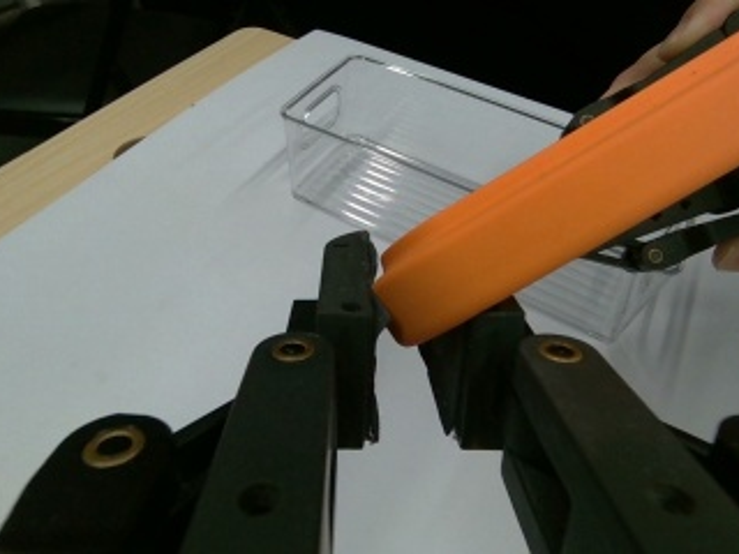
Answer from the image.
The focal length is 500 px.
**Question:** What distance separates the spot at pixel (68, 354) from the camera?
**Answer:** Roughly 29.5 cm

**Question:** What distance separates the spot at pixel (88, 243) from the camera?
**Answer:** Roughly 34.9 cm

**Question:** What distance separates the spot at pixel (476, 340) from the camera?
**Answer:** Roughly 8.4 cm

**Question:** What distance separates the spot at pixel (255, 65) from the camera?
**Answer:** Roughly 50.0 cm

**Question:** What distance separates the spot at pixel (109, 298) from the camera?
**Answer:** Roughly 32.1 cm

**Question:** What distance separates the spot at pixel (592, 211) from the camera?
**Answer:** Roughly 8.2 cm

